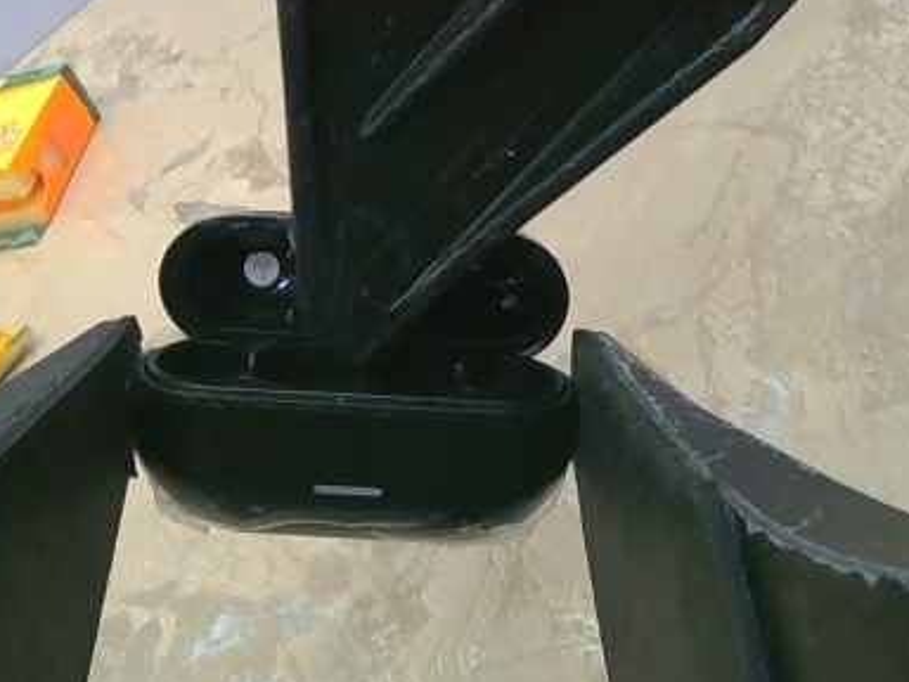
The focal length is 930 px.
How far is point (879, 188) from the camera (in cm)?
40.5
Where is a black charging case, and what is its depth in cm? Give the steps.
Location: (441, 436)
Opposite edges: (141, 368), (569, 385)
Size in the image = √((569 - 141)² + (385 - 368)²) = 428 px
Physical size ≈ 6.2 cm
Distance = focal length × physical size / size in the image = 930 × 6.2 / 428 = 13.5 cm
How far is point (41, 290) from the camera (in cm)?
51.3
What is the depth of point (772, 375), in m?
0.349
